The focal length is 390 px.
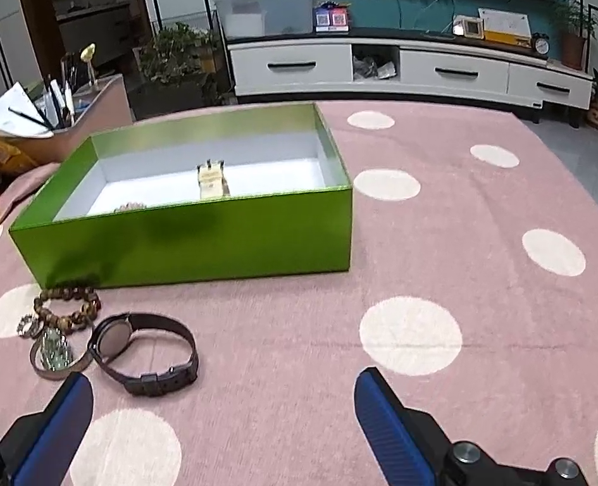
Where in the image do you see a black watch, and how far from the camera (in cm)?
(145, 347), 25.0 cm

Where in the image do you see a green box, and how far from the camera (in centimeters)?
(186, 239), 27.4 centimeters

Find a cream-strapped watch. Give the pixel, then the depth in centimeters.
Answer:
[211, 178], 31.9 centimeters

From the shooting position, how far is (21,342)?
9.83 inches

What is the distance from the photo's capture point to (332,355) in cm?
24.2

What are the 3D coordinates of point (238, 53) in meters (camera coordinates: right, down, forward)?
(-0.263, -0.939, 1.748)

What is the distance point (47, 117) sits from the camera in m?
0.507

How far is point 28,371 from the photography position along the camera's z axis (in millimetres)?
228

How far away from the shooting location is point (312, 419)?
206 mm

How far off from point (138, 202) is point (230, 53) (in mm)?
1618

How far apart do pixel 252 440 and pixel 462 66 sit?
78.56 inches

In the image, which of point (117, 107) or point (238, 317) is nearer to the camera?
point (238, 317)

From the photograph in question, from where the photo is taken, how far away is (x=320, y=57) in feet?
5.740

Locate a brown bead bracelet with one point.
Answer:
(67,308)

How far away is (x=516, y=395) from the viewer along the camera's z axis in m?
0.207

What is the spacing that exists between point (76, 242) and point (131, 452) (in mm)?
167

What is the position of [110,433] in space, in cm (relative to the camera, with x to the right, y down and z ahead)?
(-11.0, 11.6, 19.5)

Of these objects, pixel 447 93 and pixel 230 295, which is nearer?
pixel 230 295

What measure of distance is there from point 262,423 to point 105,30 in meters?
3.898

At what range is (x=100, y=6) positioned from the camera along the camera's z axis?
110.69 inches

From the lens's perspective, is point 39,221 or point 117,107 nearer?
point 39,221
